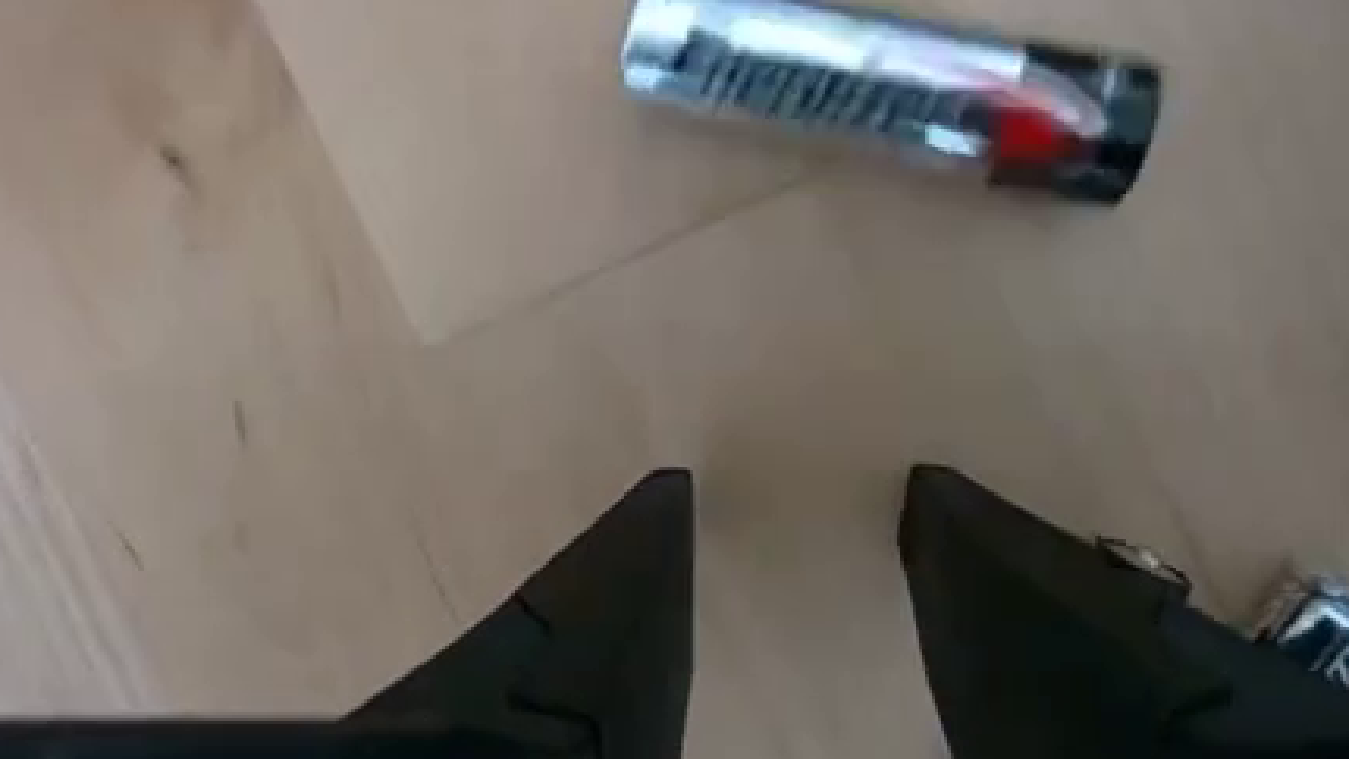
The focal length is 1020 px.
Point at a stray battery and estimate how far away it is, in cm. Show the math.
Location: (1018, 111)
Opposite edges: (624, 37), (1148, 136)
Apparent span = sqrt((1148 - 624)**2 + (136 - 37)**2) = 533 px
Physical span ~ 4.9 cm
Depth = focal length * physical span / apparent span = 1020 * 4.9 / 533 = 9.4 cm
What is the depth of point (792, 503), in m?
0.106
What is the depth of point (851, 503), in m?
0.105
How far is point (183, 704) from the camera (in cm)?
11.5
